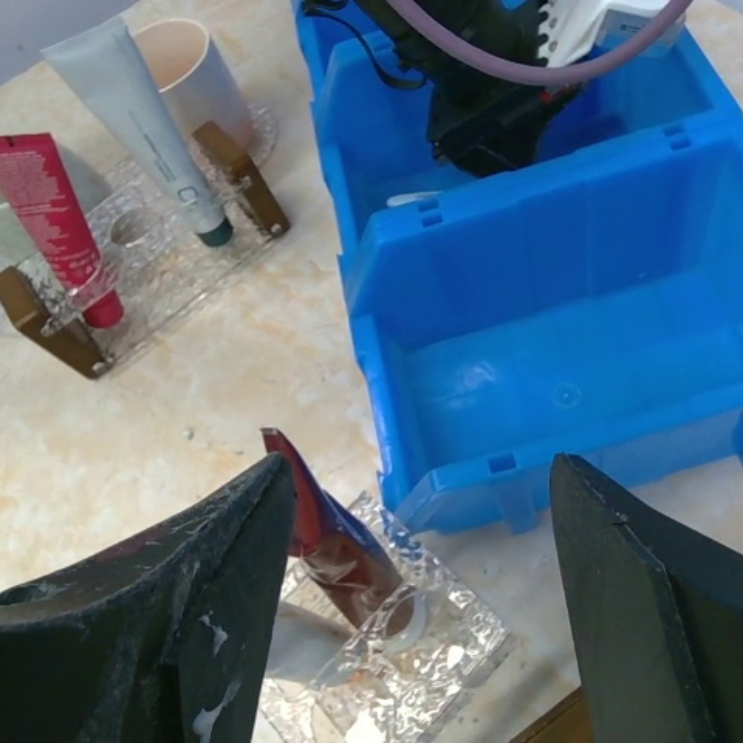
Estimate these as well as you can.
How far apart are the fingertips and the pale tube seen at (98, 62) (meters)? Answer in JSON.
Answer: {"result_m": 0.36}
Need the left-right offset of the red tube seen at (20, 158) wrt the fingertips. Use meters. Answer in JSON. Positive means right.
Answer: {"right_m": -0.24}
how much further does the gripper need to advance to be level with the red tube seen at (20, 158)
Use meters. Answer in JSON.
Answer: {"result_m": 0.27}
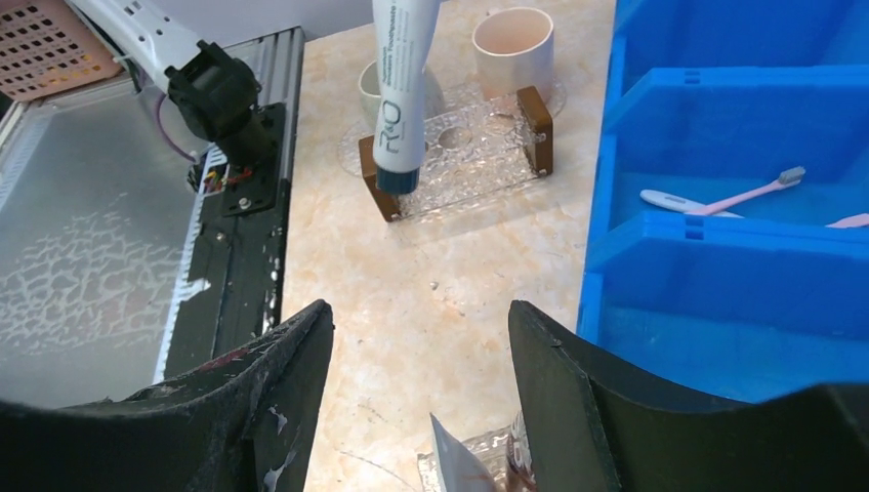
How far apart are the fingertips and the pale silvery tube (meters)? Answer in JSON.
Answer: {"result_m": 0.13}
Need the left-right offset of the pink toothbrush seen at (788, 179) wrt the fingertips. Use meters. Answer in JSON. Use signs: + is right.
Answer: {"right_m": 0.32}
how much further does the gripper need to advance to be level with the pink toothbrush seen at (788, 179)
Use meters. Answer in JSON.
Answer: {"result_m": 0.22}
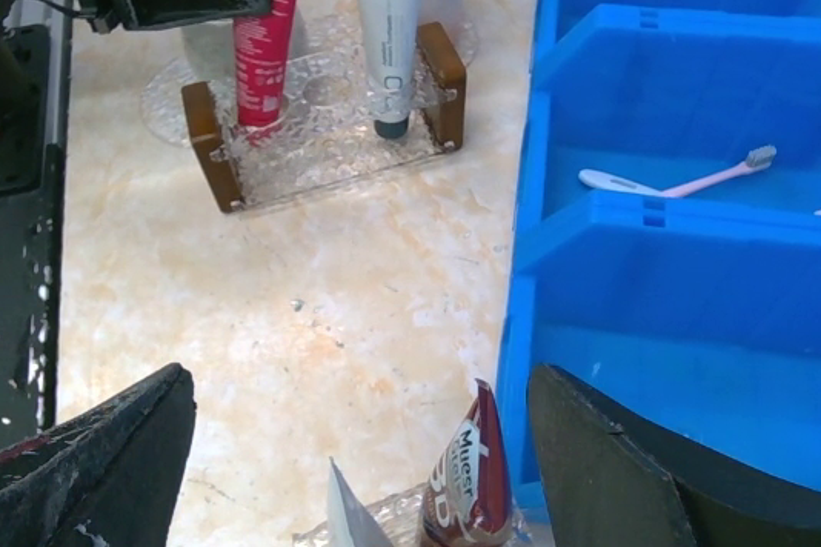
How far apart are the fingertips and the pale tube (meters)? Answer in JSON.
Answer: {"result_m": 0.33}
